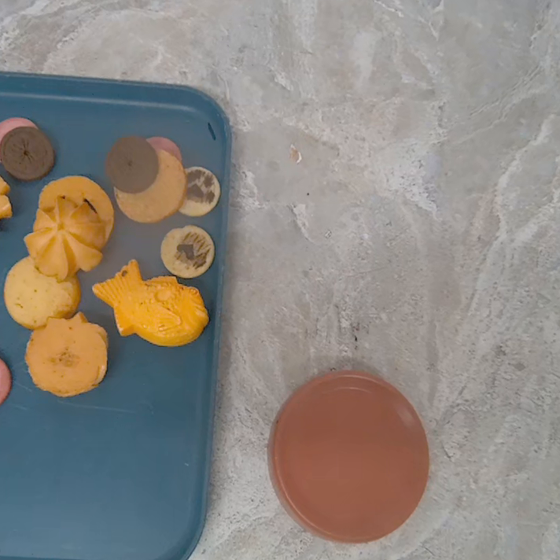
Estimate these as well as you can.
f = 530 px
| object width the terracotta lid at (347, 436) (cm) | 8.3 |
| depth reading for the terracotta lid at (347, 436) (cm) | 27.7 |
